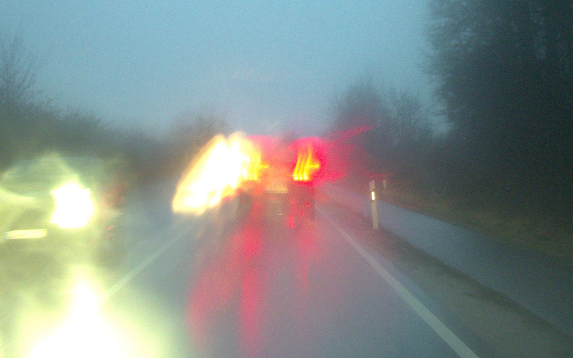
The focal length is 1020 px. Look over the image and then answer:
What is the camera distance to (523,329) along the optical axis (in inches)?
395

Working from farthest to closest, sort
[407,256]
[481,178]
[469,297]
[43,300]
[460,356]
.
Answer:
1. [481,178]
2. [407,256]
3. [43,300]
4. [469,297]
5. [460,356]

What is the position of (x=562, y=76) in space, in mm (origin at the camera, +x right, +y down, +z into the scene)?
(7917, -2798, 29181)

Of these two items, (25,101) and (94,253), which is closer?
(94,253)

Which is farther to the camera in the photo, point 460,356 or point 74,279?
point 74,279

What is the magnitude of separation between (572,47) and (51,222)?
15.7m

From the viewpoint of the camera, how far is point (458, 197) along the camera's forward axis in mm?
42460

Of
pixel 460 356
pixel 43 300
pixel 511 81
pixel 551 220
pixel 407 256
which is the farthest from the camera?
pixel 511 81

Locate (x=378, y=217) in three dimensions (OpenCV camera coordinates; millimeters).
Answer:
(2087, 937, 22635)

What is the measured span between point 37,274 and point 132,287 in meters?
3.42

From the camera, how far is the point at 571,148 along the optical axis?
44.0 metres

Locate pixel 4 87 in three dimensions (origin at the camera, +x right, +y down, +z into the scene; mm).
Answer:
(-10202, -3165, 37208)

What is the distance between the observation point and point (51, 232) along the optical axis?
15.5 meters

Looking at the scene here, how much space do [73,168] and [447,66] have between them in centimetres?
2245

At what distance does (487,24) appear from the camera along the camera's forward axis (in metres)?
31.4

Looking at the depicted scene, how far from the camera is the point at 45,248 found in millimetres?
15460

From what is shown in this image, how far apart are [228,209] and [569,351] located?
13.2 m

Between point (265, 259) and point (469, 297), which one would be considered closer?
point (469, 297)

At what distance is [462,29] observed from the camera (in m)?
34.0

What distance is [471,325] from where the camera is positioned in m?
9.74

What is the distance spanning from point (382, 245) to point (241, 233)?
12.2ft

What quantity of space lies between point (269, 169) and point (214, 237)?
1877 millimetres

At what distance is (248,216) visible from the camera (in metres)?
21.7
